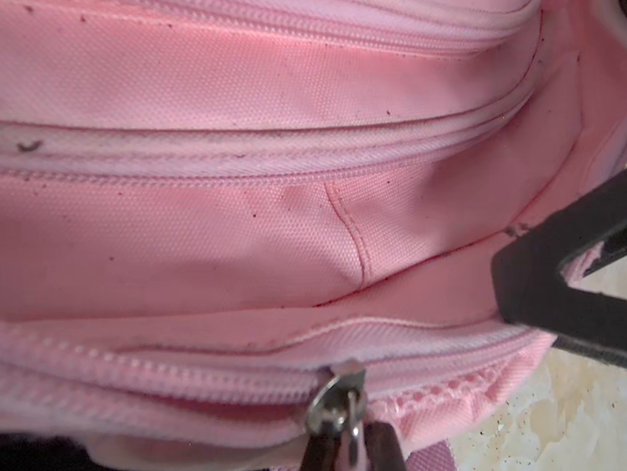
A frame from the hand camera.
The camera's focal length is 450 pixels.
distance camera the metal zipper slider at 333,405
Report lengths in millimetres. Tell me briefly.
That's 92 millimeters.

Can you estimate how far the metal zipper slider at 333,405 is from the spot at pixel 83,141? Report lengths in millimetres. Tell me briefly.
68 millimeters or so.

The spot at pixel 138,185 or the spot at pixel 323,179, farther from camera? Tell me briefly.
My answer is the spot at pixel 323,179.

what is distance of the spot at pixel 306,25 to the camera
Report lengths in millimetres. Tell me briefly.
103 millimeters.

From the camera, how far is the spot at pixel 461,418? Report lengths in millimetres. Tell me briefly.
The depth is 123 millimeters.

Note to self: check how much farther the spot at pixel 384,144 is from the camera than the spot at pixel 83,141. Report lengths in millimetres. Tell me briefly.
Depth difference is 31 millimeters.

